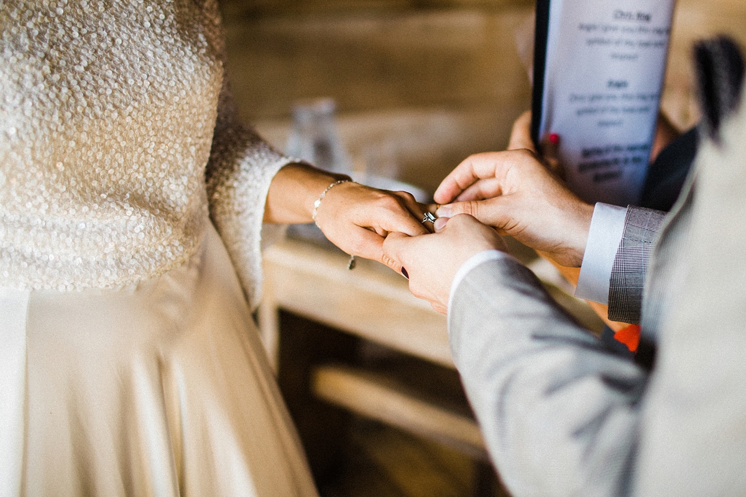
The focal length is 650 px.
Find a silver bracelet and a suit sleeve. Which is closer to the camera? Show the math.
Silver bracelet: at (323, 196), depth ≈ 70.1 cm
Suit sleeve: at (633, 263), depth ≈ 62.1 cm
Comparison: 62.1 < 70.1
Closer: suit sleeve
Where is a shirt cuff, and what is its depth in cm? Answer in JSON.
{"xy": [600, 253], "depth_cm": 63.5}
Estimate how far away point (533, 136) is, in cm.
74.1
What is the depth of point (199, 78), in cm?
61.0
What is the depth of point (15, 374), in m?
0.548
